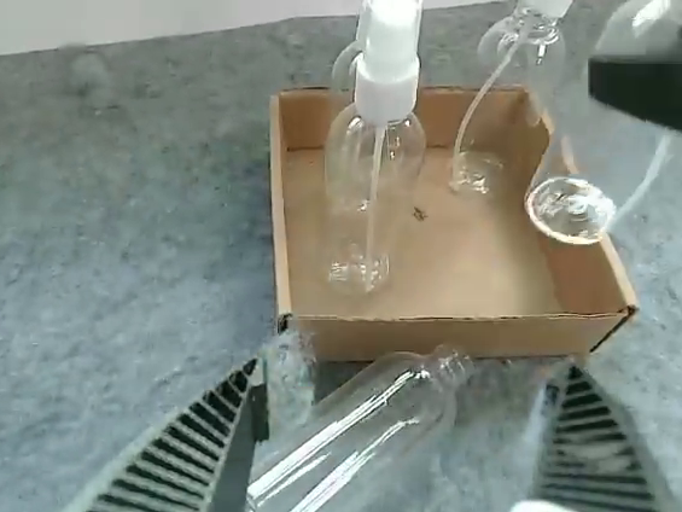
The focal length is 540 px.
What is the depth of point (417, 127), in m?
0.215
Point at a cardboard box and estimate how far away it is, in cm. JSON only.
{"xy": [482, 284], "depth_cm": 28.5}
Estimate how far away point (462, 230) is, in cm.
30.6
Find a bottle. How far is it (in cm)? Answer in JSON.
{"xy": [337, 464], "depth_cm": 23.1}
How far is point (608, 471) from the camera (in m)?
0.087
